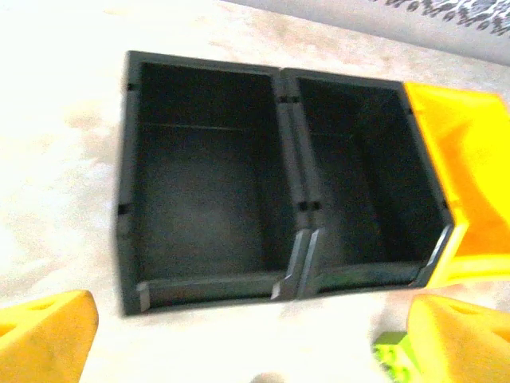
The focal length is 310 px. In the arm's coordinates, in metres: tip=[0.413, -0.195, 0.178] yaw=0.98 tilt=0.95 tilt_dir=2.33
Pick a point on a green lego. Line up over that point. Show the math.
Green lego: pixel (394, 353)
Going straight down, the gripper lands at: (189, 331)
Error right in the picture ≈ 0.159 m
Error up in the picture ≈ -0.014 m
Picture right, in the arm's axes = (cos(yaw), sin(yaw)) = (cos(0.98), sin(0.98)) = (0.557, 0.830)
Picture up, in the arm's axes = (-sin(yaw), cos(yaw)) = (-0.830, 0.557)
Move = error right × picture right + error up × picture up = 0.159 × (0.557, 0.830) + (-0.014) × (-0.830, 0.557) = (0.100, 0.124) m
New position = tip + move = (0.413, -0.195) + (0.100, 0.124) = (0.513, -0.071) m
Length of the move = √(0.100² + 0.124²) = 0.159 m
Lined up to begin with (within 0.02 m)? 0.159 ≥ 0.02, so no
